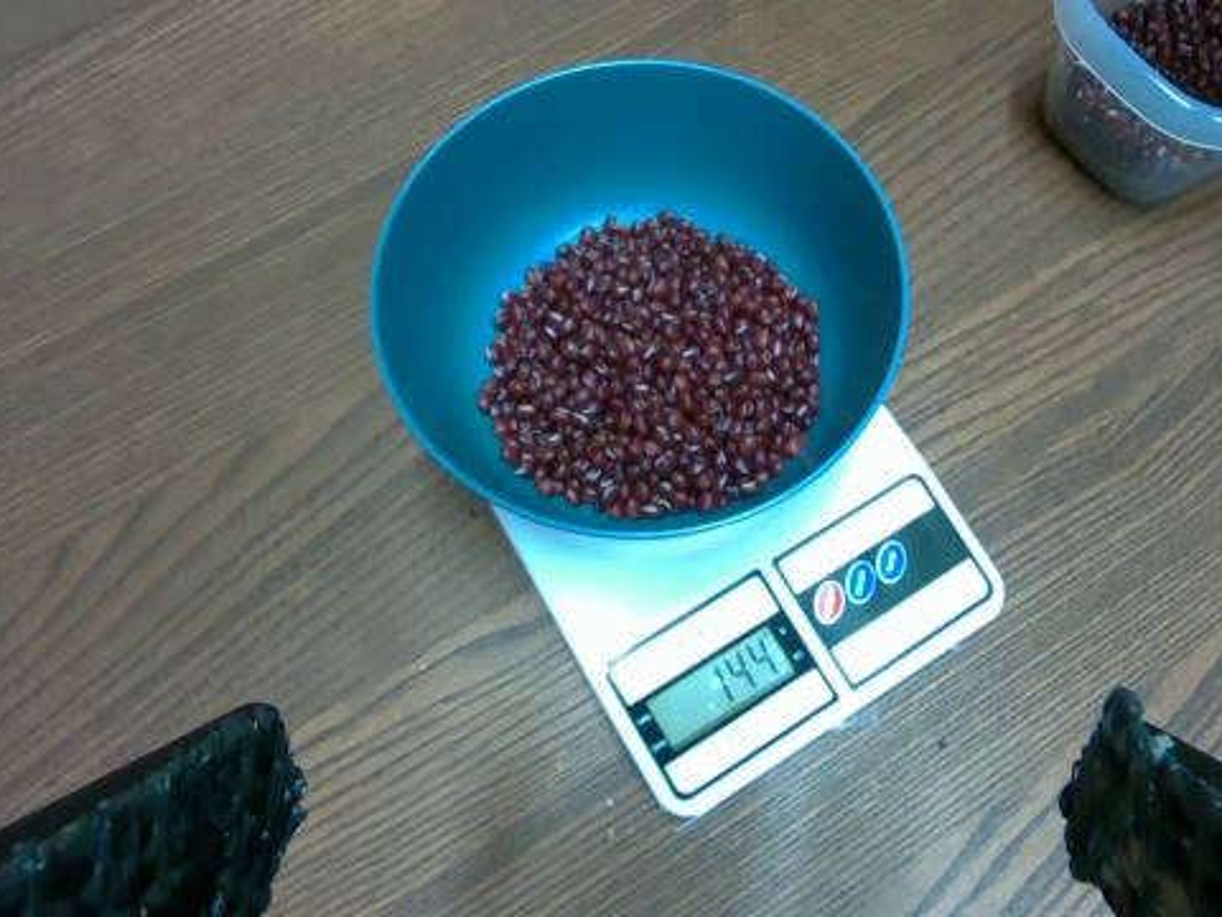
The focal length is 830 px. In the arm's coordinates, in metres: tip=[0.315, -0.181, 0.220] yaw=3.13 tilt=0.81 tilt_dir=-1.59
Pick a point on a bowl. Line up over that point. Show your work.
Bowl: pixel (632, 138)
Going straight down, the gripper lands at: (687, 761)
Error right in the image ≈ -0.025 m
Error up in the image ≈ 0.218 m
Image right, in the arm's axes = (cos(yaw), sin(yaw)) = (cos(3.13), sin(3.13)) = (-1.000, 0.012)
Image up, in the arm's axes = (-sin(yaw), cos(yaw)) = (-0.012, -1.000)
Move = error right · image right + error up · image up = -0.025 · (-1.000, 0.012) + 0.218 · (-0.012, -1.000) = (0.022, -0.218) m
Target = tip + move = (0.315, -0.181) + (0.022, -0.218) = (0.337, -0.399) m
Length of the move = √(0.022² + (-0.218)²) = 0.219 m
Already lined up (within 0.02 m)? 0.219 ≥ 0.02, so no
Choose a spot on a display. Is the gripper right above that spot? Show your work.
Display: pixel (724, 686)
Going straight down, the gripper lands at: (687, 761)
Error right in the image ≈ 0.014 m
Error up in the image ≈ 0.026 m
Image right, in the arm's axes = (cos(yaw), sin(yaw)) = (cos(3.13), sin(3.13)) = (-1.000, 0.012)
Image up, in the arm's axes = (-sin(yaw), cos(yaw)) = (-0.012, -1.000)
Move = error right · image right + error up · image up = 0.014 · (-1.000, 0.012) + 0.026 · (-0.012, -1.000) = (-0.014, -0.026) m
Target = tip + move = (0.315, -0.181) + (-0.014, -0.026) = (0.301, -0.207) m
Length of the move = √((-0.014)² + (-0.026)²) = 0.030 m
Lined up (within 0.02 m)? 0.030 ≥ 0.02, so no
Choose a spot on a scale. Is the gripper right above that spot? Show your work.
Scale: pixel (744, 627)
Going straight down, the gripper lands at: (687, 761)
Error right in the image ≈ 0.020 m
Error up in the image ≈ 0.047 m
Image right, in the arm's axes = (cos(yaw), sin(yaw)) = (cos(3.13), sin(3.13)) = (-1.000, 0.012)
Image up, in the arm's axes = (-sin(yaw), cos(yaw)) = (-0.012, -1.000)
Move = error right · image right + error up · image up = 0.020 · (-1.000, 0.012) + 0.047 · (-0.012, -1.000) = (-0.021, -0.047) m
Target = tip + move = (0.315, -0.181) + (-0.021, -0.047) = (0.294, -0.228) m
Length of the move = √((-0.021)² + (-0.047)²) = 0.051 m
Lined up (within 0.02 m)? 0.051 ≥ 0.02, so no
